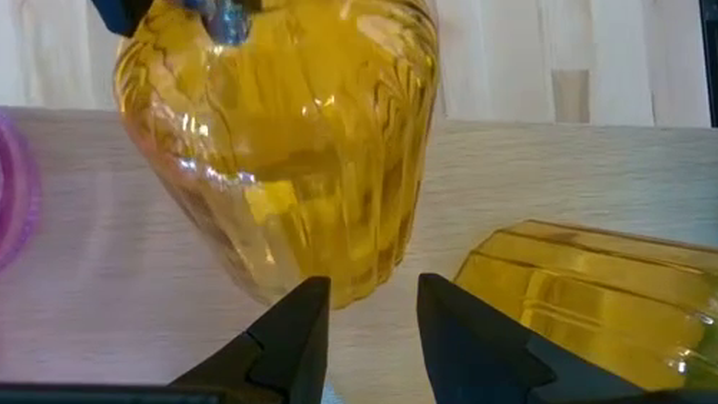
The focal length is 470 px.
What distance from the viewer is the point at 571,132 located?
0.186 meters

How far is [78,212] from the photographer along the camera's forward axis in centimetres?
14.6

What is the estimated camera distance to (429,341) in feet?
0.312

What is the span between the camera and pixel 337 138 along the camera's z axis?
0.085 m

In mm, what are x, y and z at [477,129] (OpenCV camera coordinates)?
(44, -27, 176)

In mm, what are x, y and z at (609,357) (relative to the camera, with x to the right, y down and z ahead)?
(54, 34, 102)

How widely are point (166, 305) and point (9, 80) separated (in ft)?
0.729

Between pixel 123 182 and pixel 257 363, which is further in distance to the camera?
pixel 123 182

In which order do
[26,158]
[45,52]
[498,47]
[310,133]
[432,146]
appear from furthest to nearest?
[498,47] → [45,52] → [432,146] → [26,158] → [310,133]

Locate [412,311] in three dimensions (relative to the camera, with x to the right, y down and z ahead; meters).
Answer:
(0.019, 0.039, 0.166)

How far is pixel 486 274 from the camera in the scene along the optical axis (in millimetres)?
152

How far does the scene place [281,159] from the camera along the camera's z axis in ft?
0.277

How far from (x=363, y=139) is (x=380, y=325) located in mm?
96

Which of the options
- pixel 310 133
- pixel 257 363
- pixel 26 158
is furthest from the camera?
pixel 26 158

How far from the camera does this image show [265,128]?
0.081 metres

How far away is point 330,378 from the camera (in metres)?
0.160

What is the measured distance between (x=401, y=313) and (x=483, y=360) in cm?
9.6

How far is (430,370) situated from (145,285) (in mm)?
101

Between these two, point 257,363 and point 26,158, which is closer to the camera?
point 257,363

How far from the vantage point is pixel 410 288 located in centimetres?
16.7

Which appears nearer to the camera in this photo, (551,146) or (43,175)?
(43,175)

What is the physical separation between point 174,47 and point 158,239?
0.302ft

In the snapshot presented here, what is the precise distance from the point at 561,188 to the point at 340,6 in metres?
0.134
